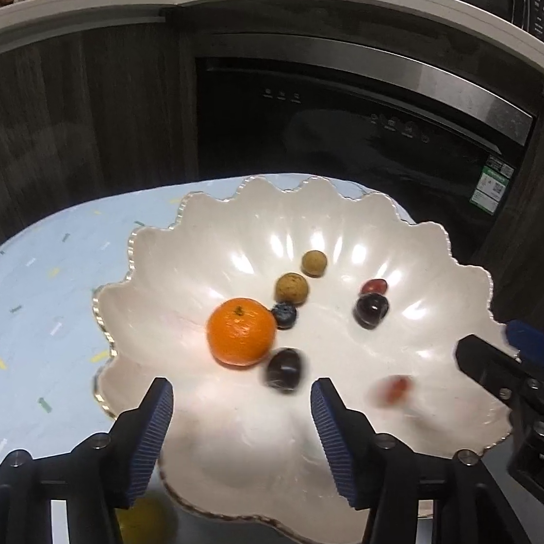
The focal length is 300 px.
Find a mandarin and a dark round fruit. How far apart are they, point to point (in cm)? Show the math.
Mandarin: at (240, 329), depth ~ 18.7 cm
Dark round fruit: at (284, 368), depth ~ 18.4 cm
Difference in the image plane ~ 3.7 cm
Depth difference = 18.7 - 18.4 = 0.3 cm
Straight-line distance = sqrt(difference in the image plane**2 + depth difference**2) = sqrt(3.7**2 + 0.3**2) = 3.7 cm
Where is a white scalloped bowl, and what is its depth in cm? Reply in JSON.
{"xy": [240, 453], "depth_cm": 15.8}
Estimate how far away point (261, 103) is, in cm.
44.4
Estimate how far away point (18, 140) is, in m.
0.314
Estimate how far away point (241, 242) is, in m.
0.261
